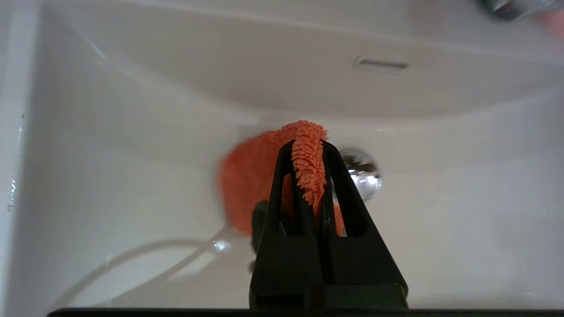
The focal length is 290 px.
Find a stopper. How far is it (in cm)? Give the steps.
Location: (364, 174)
Endpoints: (352, 147), (376, 193)
Apparent size = sqrt((376 - 352)^2 + (193 - 147)^2) = 52 px
True size: about 6.5 cm
Depth = focal length * true size / apparent size = 290 * 6.5 / 52 = 36.2 cm
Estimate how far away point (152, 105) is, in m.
0.283
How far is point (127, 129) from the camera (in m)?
0.263
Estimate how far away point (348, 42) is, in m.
0.277
